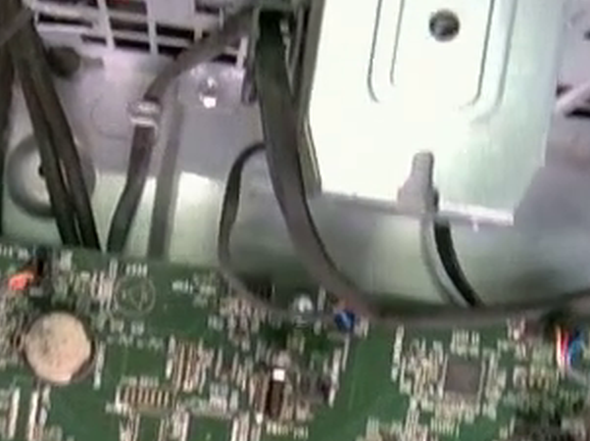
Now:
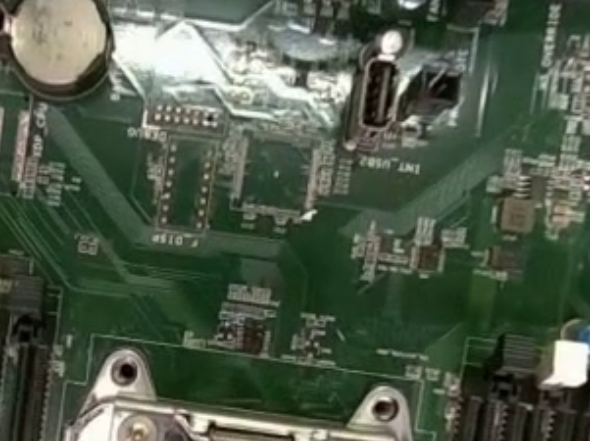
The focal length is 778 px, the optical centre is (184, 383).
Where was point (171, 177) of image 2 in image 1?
[136, 439]
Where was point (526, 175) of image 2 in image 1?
[382, 437]
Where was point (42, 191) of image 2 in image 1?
out of view
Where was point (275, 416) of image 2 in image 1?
out of view
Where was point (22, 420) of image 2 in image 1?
out of view
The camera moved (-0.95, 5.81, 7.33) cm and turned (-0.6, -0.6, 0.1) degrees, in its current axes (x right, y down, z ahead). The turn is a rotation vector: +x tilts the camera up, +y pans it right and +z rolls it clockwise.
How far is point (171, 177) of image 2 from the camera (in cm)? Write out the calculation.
Match in image 1: (136, 439)
Lens distortion: small
With the camera's turn undone = (136, 439) rotated by (0.6, 0.6, -0.1) degrees = (144, 431)
Parallax in y = 431 - 177 = 254 px
Pixels from centre = 431 - 383 = 48 px
Depth = (focal length * move down - pixels from centre * move ahead) / parallax = (778 * 5.81 - 48 * 7.33) / 254 = (4520.18 - 351.84) / 254 = 4168.34 / 254 = 16.4 cm
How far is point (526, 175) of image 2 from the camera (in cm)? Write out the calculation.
Match in image 1: (382, 437)
Lens distortion: small
With the camera's turn undone = (382, 437) rotated by (0.6, 0.6, -0.1) degrees = (391, 429)
Parallax in y = 429 - 175 = 254 px
Pixels from centre = 429 - 383 = 46 px
Depth = (focal length * move down - pixels from centre * move ahead) / parallax = (778 * 5.81 - 46 * 7.33) / 254 = (4520.18 - 337.18) / 254 = 4183 / 254 = 16.5 cm
